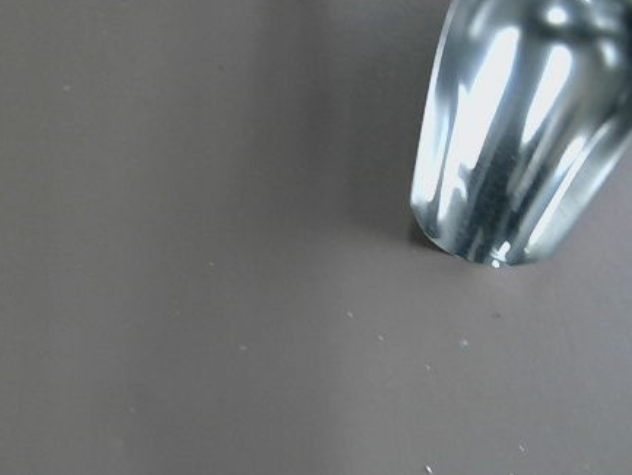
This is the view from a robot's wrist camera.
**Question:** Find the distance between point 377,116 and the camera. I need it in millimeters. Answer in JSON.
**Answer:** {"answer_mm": 330}

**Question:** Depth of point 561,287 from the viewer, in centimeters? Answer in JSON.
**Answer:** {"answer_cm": 31.5}

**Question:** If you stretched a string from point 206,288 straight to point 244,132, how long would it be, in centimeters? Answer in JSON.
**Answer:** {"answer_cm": 7.9}

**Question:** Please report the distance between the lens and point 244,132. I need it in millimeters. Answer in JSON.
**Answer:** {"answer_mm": 336}

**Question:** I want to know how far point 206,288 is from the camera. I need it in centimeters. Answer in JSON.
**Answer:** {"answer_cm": 33.2}

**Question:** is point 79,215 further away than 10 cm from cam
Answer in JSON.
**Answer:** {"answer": true}

